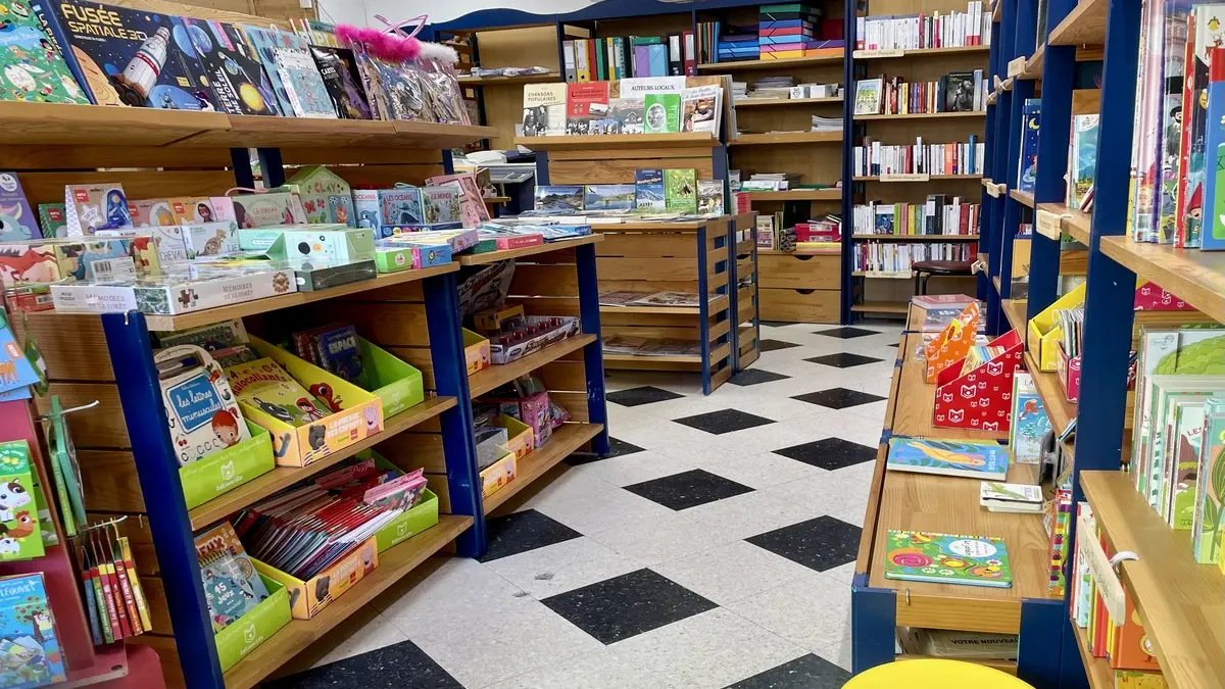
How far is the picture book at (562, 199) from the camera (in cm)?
425.4
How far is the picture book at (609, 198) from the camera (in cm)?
421.5
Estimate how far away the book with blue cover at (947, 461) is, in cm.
200.2
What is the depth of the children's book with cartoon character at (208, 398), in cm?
170.8
